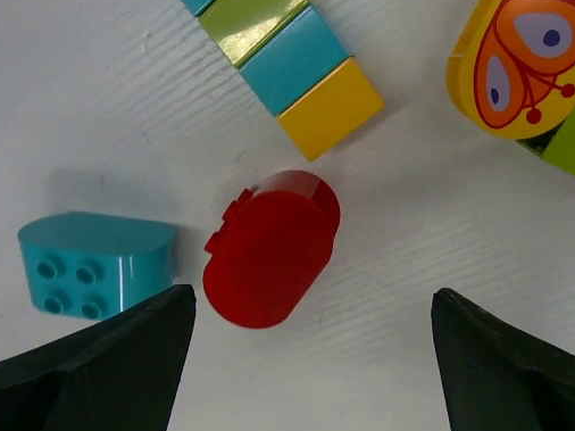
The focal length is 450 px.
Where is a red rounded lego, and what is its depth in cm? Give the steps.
Pixel: (272, 248)
Edge pixels: (219, 314), (320, 178)
Size in pixels = √((320 - 219)² + (314 - 178)²) = 169 px
True size ≈ 6.7 cm
Distance = focal length × true size / size in pixels = 450 × 6.7 / 169 = 17.8 cm
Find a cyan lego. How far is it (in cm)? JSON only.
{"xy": [96, 263], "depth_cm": 17.0}
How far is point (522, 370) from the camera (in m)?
0.080
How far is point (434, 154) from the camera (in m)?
0.176
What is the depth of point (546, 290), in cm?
19.3
